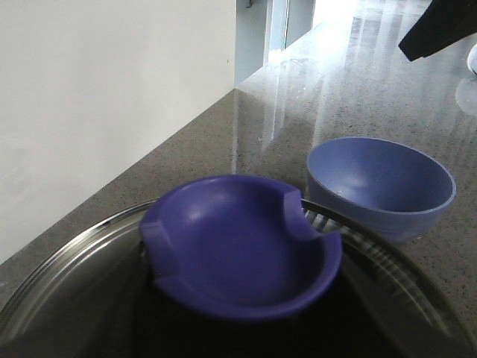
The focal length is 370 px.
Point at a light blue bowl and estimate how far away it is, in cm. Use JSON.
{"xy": [381, 183], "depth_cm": 45.2}
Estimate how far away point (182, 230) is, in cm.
12.0
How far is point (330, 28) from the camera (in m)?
1.291
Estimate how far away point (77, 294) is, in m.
0.079
